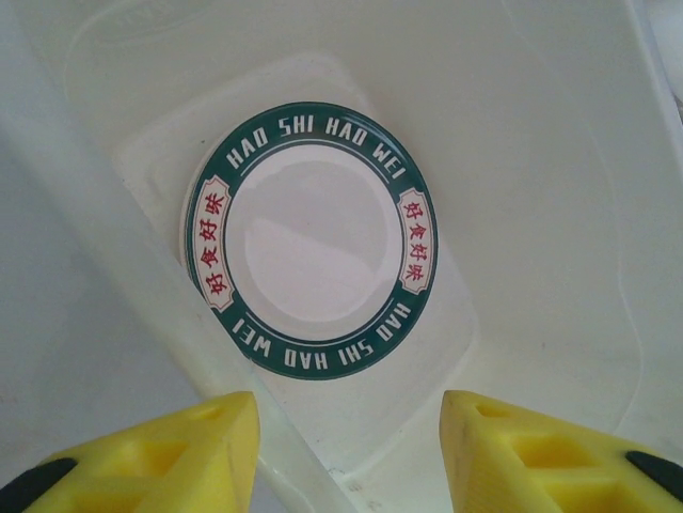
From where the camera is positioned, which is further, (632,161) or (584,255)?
(584,255)

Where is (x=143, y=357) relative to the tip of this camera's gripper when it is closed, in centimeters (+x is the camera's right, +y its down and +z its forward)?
(-11.8, 2.5, 15.1)

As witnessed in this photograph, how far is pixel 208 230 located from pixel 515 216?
0.197m

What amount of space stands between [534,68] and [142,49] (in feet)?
0.726

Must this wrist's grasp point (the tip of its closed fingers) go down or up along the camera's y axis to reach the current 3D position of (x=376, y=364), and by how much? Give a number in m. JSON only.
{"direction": "down", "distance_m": 0.047}

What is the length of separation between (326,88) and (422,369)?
22.8cm

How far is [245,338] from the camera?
0.252m

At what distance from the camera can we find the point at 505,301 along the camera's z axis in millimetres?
324

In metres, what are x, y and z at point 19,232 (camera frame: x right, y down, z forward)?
(-0.169, -0.012, 0.218)

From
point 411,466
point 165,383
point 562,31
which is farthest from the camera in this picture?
point 411,466

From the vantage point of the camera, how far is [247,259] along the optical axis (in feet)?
0.844

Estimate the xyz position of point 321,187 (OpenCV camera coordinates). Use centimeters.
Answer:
(-1.4, -4.6, 28.3)

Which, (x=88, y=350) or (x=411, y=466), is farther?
(x=411, y=466)

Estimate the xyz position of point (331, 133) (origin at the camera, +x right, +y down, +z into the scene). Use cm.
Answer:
(-0.7, -8.3, 28.3)

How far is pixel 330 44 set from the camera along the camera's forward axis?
0.993 feet

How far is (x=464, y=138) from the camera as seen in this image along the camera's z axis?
272 mm

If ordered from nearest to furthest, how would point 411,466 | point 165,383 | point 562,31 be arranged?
point 562,31, point 165,383, point 411,466

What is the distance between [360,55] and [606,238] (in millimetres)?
199

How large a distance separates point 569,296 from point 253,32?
0.905 ft

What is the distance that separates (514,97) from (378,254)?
0.436 feet

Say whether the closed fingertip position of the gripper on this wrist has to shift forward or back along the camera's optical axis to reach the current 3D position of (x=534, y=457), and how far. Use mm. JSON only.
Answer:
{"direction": "back", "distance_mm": 22}

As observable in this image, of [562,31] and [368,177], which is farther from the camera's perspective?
[368,177]

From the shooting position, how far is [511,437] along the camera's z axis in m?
0.069

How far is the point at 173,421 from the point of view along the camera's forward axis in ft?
0.249

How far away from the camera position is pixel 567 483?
0.187 feet

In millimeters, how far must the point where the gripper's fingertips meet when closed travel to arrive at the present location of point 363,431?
240

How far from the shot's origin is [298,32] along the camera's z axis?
29.5 centimetres
